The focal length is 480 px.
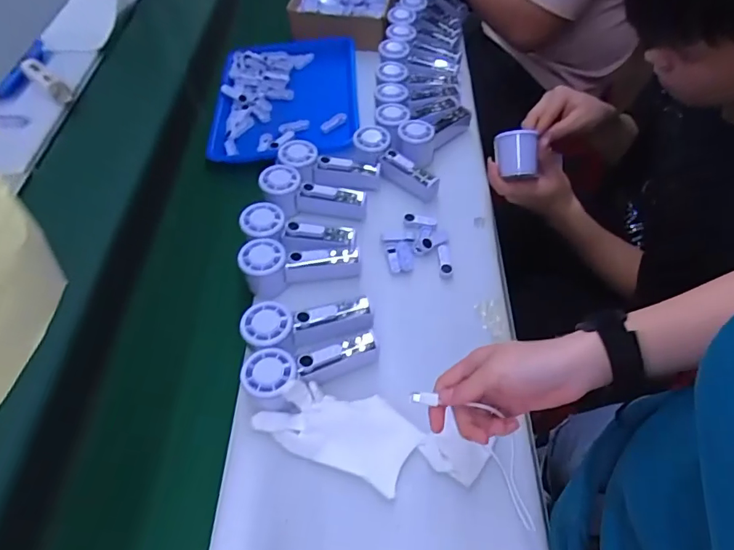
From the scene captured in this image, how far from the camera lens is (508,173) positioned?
0.619 meters

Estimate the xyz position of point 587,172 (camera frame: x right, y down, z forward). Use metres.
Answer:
(0.403, -0.187, 0.831)

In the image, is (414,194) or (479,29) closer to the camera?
(414,194)

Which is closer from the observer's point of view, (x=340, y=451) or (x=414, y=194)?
(x=340, y=451)

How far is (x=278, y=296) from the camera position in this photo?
0.645m

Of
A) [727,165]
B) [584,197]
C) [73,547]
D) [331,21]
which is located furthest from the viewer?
[331,21]

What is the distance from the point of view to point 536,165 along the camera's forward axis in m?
0.607

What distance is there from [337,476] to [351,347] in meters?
0.137

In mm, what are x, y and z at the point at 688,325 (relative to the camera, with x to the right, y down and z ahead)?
(233, 37, 323)

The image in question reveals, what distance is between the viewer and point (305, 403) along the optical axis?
0.539 m

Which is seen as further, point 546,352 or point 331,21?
point 331,21

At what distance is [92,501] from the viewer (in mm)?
747

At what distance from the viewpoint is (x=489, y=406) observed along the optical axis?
0.390 meters

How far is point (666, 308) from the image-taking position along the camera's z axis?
34.7 centimetres

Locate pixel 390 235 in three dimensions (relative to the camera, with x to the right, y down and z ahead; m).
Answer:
(0.035, -0.056, 0.682)

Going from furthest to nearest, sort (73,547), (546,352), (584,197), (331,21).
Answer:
(331,21), (584,197), (73,547), (546,352)

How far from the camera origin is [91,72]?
103.3 cm

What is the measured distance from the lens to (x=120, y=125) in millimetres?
1130

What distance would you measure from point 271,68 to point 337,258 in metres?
0.521

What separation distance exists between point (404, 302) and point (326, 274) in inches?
4.56

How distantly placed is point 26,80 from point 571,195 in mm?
967

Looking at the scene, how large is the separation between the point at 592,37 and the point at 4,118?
3.633 feet

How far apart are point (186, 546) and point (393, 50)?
36.33 inches
